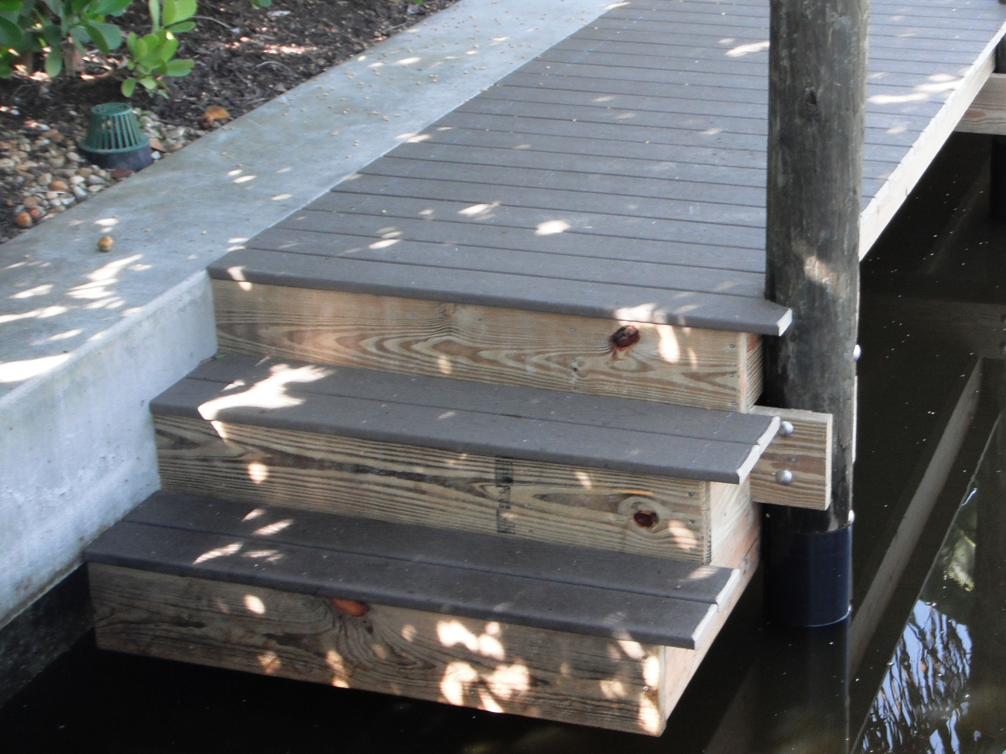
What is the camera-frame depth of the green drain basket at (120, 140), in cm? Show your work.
Edges: (79, 143), (149, 143)
Actual span across the line of sight: about 22.4 cm
Span in pixels = 149 - 79 = 70 px
Focal length: about 1400 px
Distance from the camera = focal length * actual span / span in pixels = 1400 * 22.4 / 70 = 448.0 cm
